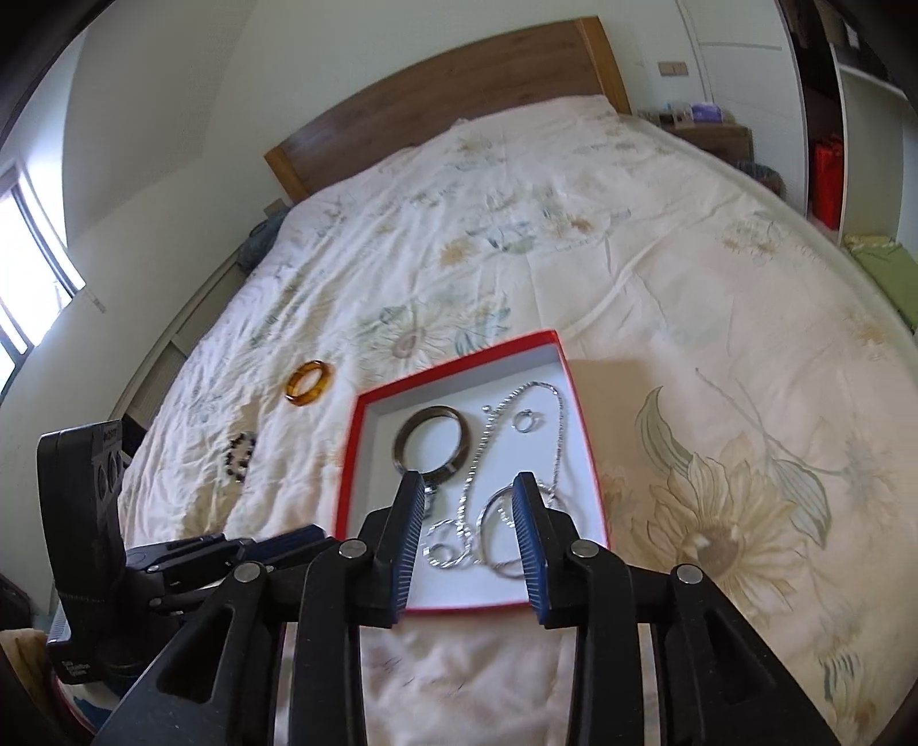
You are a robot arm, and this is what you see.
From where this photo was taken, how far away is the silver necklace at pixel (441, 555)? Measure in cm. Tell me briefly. 25.1 centimetres.
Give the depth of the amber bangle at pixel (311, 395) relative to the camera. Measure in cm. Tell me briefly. Estimated at 45.0 centimetres.
